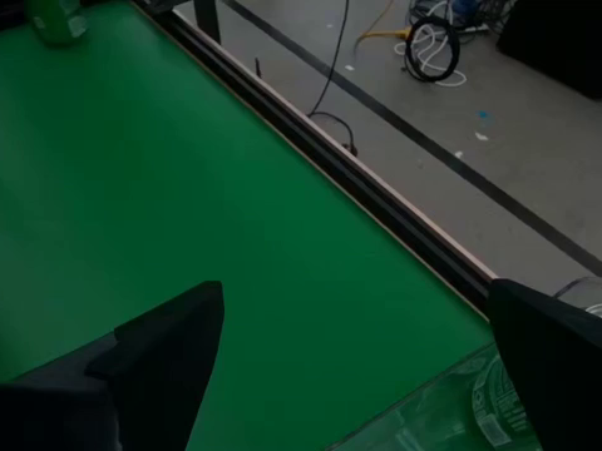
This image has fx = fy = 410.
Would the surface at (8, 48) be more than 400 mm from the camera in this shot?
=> Yes.
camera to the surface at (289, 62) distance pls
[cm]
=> 207.8 cm.
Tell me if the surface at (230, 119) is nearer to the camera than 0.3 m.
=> No.
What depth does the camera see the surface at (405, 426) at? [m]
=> 0.282 m.
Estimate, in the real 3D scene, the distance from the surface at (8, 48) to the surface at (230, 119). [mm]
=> 321 mm.
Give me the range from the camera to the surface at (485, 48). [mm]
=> 2248 mm.
